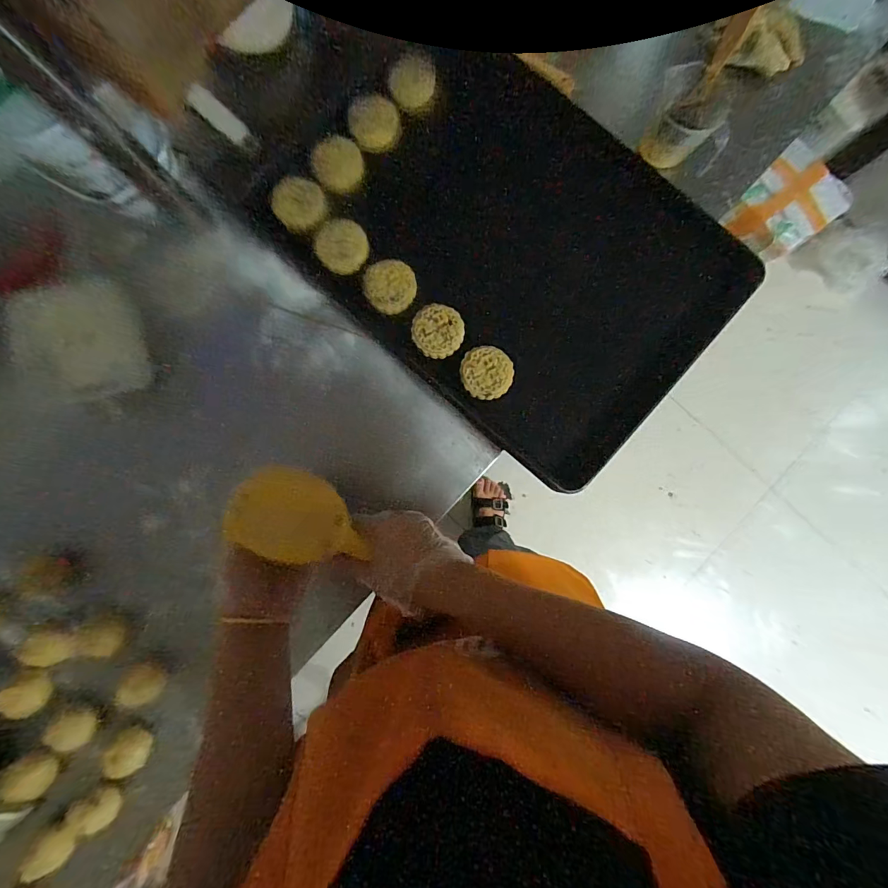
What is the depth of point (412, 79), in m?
0.53
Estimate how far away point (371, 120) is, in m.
0.54
